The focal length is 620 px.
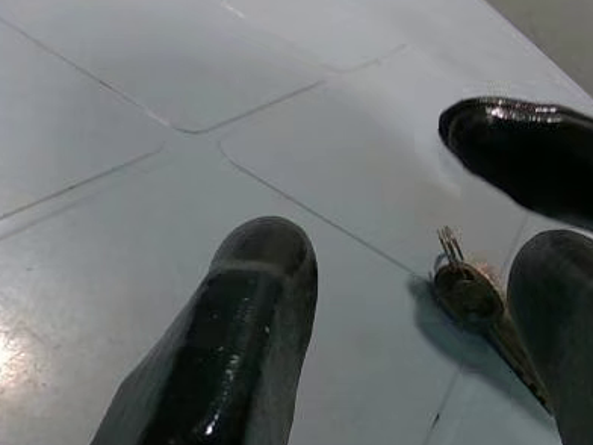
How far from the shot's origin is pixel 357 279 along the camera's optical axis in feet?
0.585

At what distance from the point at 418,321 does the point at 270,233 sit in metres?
0.091

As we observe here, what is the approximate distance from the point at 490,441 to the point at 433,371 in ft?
0.074

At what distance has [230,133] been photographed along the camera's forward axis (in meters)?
0.210

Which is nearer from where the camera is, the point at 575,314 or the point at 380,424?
the point at 575,314

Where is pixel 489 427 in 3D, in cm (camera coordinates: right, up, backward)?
(5.0, -5.4, -15.6)

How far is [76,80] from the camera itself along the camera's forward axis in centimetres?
19.5

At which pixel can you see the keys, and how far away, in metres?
[465,289], 0.186 metres

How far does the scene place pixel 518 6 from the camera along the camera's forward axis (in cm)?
79.1

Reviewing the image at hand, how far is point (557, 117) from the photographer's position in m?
0.168

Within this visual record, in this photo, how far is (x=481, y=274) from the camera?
191 millimetres

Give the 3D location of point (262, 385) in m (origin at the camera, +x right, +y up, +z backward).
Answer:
(-0.003, -0.017, -0.067)

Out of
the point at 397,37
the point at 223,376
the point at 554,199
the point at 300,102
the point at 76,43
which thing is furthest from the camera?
the point at 397,37

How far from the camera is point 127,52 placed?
0.725 ft

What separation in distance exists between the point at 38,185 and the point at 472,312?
4.92 inches

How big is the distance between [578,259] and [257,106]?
16.8 cm

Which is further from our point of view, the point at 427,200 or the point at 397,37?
the point at 397,37

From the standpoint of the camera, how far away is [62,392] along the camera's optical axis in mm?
119
